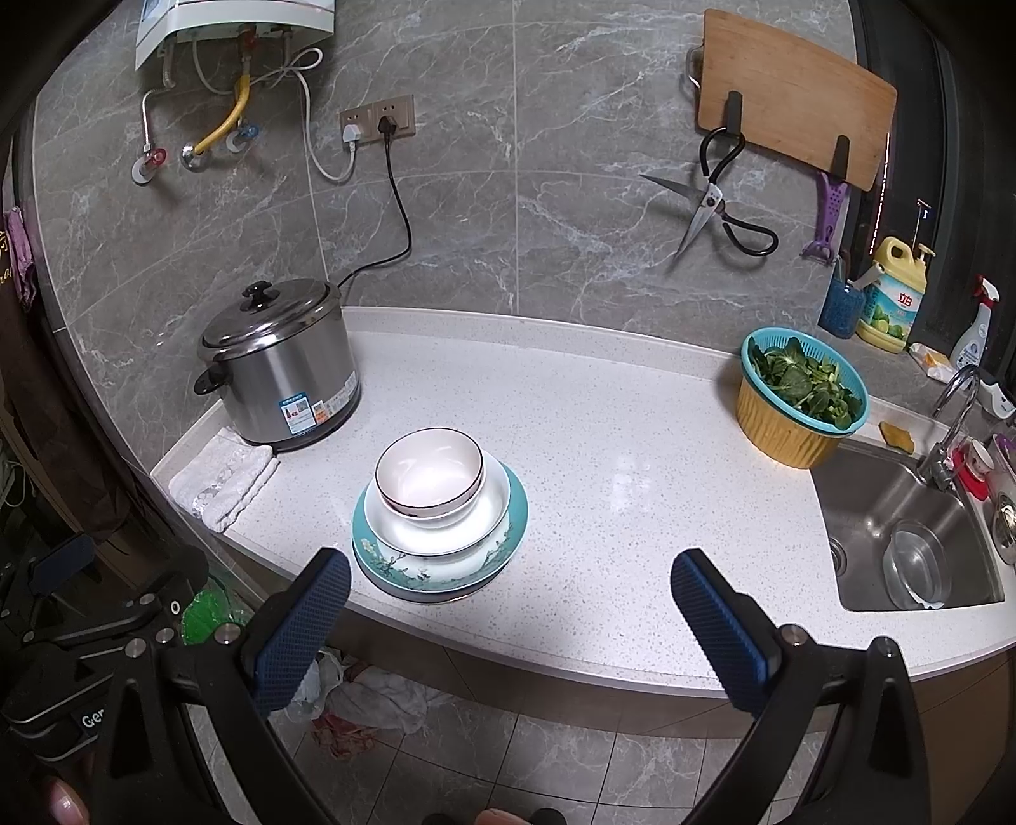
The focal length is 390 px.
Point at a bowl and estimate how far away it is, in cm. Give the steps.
Pixel: (428, 474)
Edge pixels: (375, 473), (482, 473)
Apparent size = 482 − 375 = 107 px
Physical size ≈ 11.5 cm
Depth = focal length × physical size / apparent size = 390 × 11.5 / 107 = 41.9 cm
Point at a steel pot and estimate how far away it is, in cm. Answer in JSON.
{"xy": [277, 353], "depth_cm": 45.3}
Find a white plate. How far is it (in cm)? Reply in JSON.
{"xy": [393, 528], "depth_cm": 38.9}
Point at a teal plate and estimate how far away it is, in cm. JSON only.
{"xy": [382, 571], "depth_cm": 38.0}
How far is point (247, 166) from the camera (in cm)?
46.1
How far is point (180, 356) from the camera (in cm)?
46.9
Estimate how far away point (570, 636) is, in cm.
36.1
